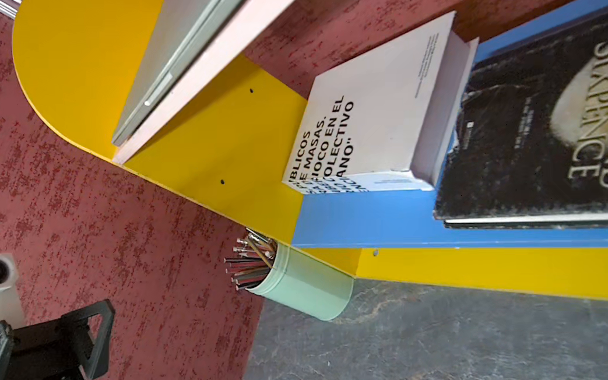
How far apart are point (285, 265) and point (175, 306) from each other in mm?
332

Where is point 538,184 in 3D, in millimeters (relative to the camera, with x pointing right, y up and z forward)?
(163, 1, 309)

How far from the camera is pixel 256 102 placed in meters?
0.551

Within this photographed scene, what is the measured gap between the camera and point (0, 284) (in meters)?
0.311

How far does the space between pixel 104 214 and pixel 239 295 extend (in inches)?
13.16

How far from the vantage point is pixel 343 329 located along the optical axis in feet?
2.025

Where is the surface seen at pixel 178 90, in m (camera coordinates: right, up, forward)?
(-0.081, 0.058, 0.249)

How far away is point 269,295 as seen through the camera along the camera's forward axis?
0.582 metres

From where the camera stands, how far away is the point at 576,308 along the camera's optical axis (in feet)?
1.337

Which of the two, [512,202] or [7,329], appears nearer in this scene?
[7,329]

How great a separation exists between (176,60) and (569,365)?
423mm

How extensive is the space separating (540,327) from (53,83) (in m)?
0.558

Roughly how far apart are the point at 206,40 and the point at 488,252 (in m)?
0.415

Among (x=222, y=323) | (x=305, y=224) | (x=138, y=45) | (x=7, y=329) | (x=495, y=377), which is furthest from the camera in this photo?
(x=222, y=323)

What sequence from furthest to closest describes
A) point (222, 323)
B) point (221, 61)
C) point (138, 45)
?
point (222, 323)
point (138, 45)
point (221, 61)

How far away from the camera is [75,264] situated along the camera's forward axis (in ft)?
2.156

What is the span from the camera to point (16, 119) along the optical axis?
0.635m

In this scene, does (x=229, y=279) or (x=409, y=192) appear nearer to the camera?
(x=409, y=192)

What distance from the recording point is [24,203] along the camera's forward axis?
62.2cm

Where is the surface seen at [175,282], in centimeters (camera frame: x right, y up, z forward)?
(-26.9, -17.9, 76.6)

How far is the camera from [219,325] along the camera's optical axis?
81.5 cm

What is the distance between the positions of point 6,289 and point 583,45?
1.671 feet

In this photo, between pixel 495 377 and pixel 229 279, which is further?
pixel 229 279
